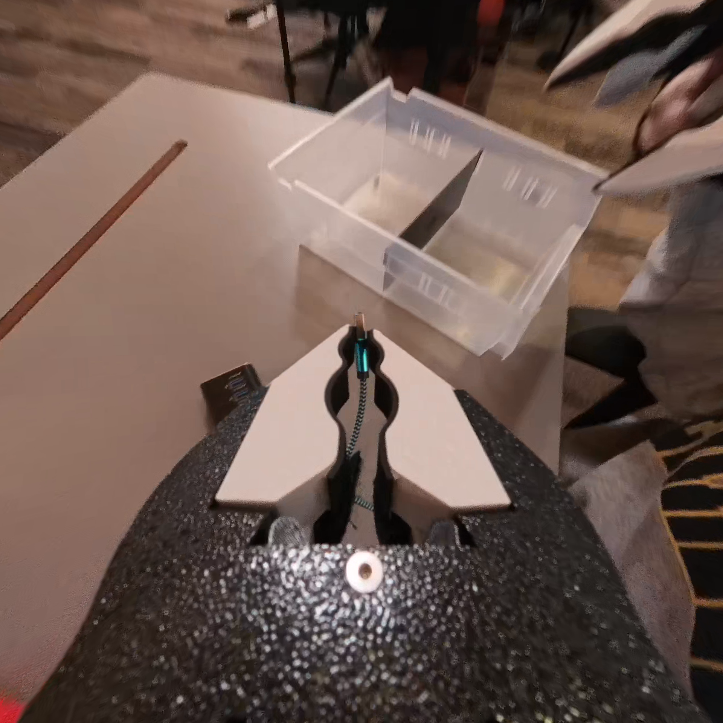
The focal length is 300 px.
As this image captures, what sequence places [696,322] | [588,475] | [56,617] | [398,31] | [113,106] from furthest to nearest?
1. [398,31]
2. [113,106]
3. [588,475]
4. [696,322]
5. [56,617]

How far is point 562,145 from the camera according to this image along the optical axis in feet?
5.52

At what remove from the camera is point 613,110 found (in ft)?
6.09

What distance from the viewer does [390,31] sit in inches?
55.08

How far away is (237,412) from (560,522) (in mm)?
81

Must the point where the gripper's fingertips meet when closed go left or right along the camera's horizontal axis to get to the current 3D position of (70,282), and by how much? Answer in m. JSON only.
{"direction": "left", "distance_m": 0.338}

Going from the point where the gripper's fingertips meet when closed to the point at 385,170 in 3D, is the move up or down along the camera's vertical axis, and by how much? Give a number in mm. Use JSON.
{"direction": "up", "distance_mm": 268}

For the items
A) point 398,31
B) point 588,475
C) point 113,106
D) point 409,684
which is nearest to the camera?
point 409,684

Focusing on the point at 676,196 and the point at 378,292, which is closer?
the point at 676,196

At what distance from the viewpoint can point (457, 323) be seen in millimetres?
310

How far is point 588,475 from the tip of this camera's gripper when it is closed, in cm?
36.0

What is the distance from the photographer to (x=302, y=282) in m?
0.37

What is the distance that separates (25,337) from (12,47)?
3059 millimetres

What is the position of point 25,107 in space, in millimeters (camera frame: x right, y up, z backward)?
(-1813, 1370, -1636)

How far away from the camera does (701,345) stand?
27.6 cm

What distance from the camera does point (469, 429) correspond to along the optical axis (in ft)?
0.27

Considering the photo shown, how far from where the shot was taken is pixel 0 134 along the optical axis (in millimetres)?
1537

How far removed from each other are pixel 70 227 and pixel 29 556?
0.37 meters

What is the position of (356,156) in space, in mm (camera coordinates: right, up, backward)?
(-7, 265, -393)

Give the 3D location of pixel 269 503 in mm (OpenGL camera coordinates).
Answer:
(-19, -30, -63)

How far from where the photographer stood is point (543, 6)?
2209mm

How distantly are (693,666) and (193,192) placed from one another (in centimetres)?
68.8

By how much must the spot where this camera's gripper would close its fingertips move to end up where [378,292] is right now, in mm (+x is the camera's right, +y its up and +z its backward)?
(20, 68, -212)

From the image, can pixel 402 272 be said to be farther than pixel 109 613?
Yes

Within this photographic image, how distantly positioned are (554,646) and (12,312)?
51.2cm

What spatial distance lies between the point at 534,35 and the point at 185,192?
10.361 ft

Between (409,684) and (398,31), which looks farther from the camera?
(398,31)
